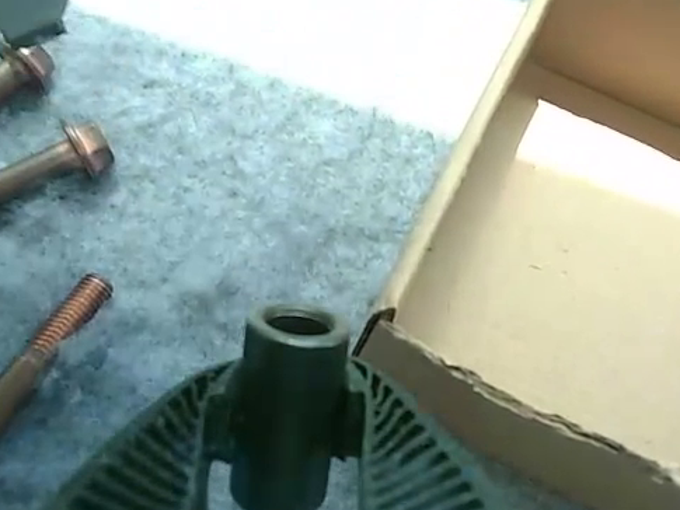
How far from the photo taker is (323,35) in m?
0.243

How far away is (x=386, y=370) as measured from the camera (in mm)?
157

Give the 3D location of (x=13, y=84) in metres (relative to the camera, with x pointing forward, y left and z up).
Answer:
(0.202, 0.105, 0.055)

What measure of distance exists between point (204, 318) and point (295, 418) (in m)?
0.084

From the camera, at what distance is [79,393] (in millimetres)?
167

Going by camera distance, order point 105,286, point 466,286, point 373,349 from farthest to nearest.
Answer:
point 466,286, point 105,286, point 373,349

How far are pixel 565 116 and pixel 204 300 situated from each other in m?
0.150

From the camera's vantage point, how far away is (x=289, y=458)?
0.107 metres

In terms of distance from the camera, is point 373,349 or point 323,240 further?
point 323,240

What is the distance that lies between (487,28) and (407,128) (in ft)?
0.215

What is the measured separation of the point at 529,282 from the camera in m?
0.204

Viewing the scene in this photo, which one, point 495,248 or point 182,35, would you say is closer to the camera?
point 495,248

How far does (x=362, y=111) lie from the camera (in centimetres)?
22.8

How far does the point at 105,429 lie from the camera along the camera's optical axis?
164 millimetres

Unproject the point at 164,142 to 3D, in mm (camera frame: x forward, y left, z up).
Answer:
(209, 58, 38)

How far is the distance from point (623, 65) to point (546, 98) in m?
0.028

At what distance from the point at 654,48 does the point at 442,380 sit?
0.156 m

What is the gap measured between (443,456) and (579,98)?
0.623 ft

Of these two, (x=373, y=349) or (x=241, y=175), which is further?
(x=241, y=175)

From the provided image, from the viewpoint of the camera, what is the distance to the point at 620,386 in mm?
192

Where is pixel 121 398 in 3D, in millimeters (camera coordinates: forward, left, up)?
(168, 59, -39)

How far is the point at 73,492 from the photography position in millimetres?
84

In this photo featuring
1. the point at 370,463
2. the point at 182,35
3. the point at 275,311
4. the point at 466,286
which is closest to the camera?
the point at 370,463
